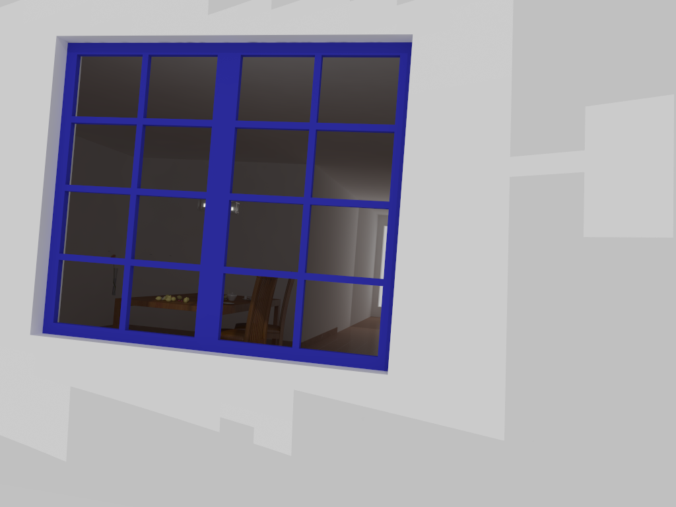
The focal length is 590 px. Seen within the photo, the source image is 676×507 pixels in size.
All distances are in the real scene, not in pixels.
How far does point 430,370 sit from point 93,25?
2.21 metres

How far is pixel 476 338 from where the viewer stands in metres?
2.37

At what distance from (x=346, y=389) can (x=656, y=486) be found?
1236mm

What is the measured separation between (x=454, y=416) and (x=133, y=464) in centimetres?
145

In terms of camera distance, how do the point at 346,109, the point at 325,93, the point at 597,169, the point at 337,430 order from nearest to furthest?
the point at 597,169, the point at 337,430, the point at 325,93, the point at 346,109

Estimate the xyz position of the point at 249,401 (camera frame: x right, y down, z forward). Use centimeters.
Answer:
(-38, 64, 254)

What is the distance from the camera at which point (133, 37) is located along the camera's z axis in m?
2.75

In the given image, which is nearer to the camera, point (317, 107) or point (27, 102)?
point (317, 107)

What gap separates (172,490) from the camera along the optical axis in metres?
2.60

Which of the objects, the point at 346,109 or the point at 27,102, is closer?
the point at 27,102

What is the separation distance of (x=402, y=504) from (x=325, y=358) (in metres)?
0.67

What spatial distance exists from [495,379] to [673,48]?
1461 millimetres

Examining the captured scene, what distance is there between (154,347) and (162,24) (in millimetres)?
1483

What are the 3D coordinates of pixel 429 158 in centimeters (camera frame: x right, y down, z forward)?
(38, -40, 243)

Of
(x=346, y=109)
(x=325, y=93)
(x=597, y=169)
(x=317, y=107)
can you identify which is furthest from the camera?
(x=346, y=109)

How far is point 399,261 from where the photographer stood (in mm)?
2440

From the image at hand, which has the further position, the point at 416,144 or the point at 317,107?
the point at 317,107

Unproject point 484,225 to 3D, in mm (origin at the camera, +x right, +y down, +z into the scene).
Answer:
(594, -114, 2377)

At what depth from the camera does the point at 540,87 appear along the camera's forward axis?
235cm

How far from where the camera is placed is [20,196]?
281 cm

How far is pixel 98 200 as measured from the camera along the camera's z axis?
302 inches

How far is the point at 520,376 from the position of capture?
7.63 ft

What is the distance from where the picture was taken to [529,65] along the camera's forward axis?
2.37m
